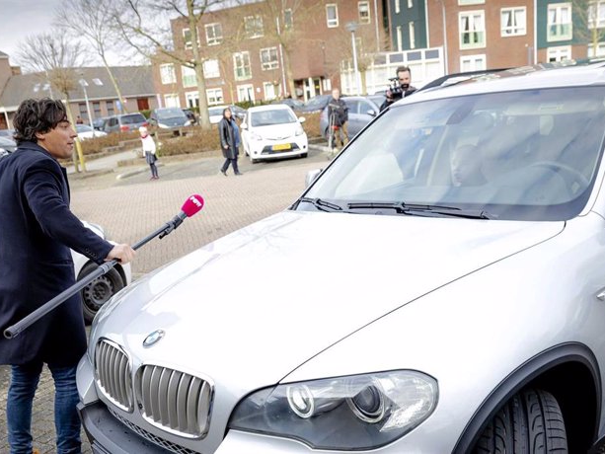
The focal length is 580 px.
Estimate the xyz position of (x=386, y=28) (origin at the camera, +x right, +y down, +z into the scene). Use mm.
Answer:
(7674, -18206, 52856)

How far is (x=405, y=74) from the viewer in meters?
8.97

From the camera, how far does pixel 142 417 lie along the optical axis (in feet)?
7.18

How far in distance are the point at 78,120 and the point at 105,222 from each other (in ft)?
126

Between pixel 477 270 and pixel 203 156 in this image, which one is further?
pixel 203 156

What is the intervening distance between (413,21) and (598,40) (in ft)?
46.8

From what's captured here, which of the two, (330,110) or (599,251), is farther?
(330,110)

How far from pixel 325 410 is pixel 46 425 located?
2.75 metres

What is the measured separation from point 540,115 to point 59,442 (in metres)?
3.06

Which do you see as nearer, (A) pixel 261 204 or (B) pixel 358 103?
(A) pixel 261 204

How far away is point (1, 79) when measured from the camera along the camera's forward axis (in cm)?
6798

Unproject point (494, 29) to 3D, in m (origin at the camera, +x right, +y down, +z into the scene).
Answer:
(15.36, -15.80, 46.18)

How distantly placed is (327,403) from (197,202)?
1.68 metres

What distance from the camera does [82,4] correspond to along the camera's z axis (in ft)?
123

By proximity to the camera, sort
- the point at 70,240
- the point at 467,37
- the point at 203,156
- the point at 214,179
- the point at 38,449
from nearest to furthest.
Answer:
the point at 70,240 < the point at 38,449 < the point at 214,179 < the point at 203,156 < the point at 467,37

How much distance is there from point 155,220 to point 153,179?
274 inches

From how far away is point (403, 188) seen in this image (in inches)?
126

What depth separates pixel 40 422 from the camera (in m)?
3.80

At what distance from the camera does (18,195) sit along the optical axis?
109 inches

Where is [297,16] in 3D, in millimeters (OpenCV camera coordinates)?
(-363, -15316, 41904)

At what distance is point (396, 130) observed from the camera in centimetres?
367

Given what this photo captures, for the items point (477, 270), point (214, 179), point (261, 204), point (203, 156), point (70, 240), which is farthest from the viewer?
point (203, 156)

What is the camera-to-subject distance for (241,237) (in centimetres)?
326
